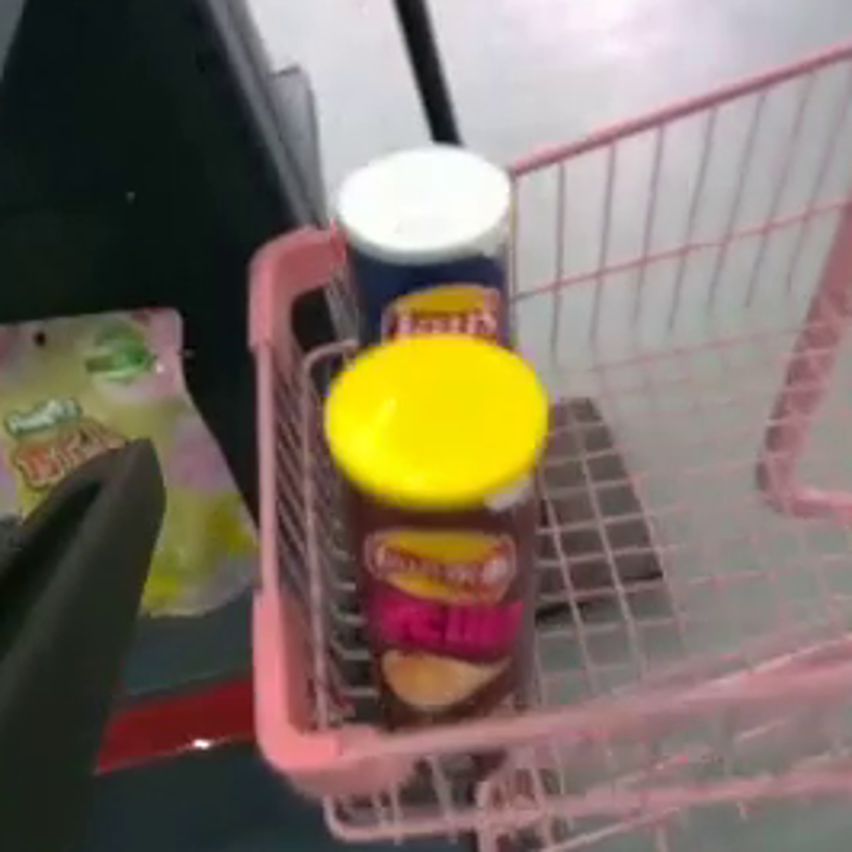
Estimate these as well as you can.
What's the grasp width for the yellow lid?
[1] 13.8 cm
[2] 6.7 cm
2
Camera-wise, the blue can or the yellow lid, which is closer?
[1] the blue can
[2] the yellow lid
2
